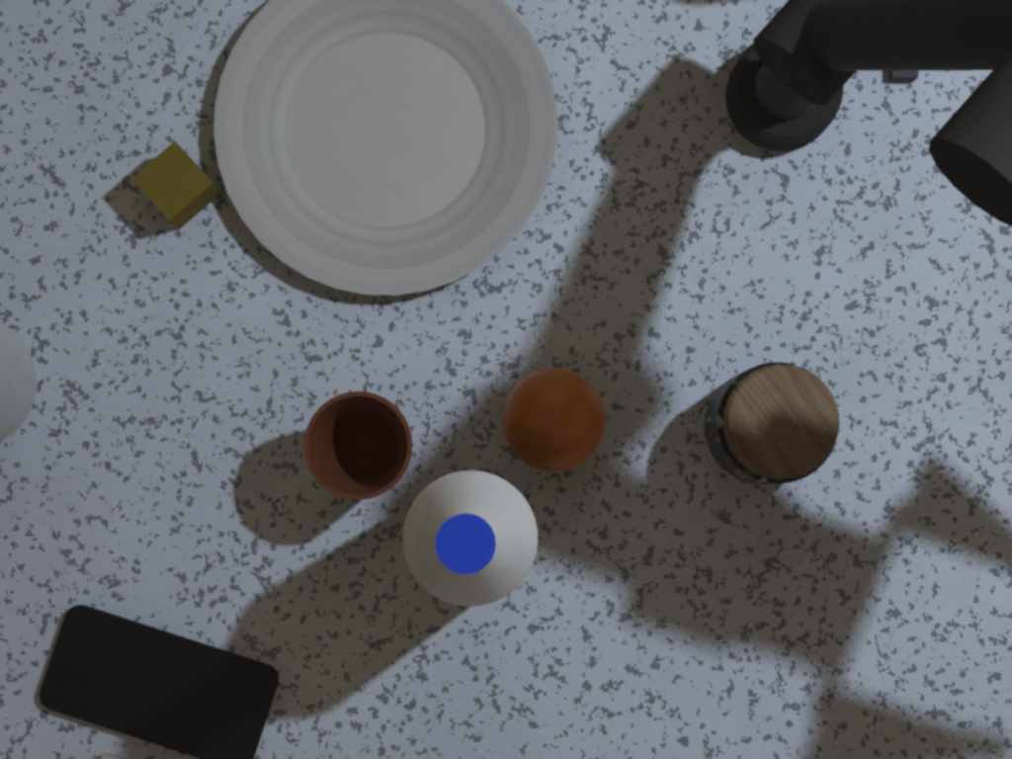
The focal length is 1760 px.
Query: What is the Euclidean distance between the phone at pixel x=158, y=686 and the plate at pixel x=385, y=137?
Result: They're about 39.4 centimetres apart.
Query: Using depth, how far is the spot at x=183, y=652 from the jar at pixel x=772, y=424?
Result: About 41.3 centimetres apart.
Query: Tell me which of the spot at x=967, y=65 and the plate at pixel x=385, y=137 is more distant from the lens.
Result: I'd go with the plate at pixel x=385, y=137.
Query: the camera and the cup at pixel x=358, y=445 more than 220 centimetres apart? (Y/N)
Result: N.
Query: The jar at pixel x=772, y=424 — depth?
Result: The camera is 108.0 centimetres from the jar at pixel x=772, y=424.
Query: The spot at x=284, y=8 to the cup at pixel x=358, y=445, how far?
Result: The distance is about 29.6 centimetres.
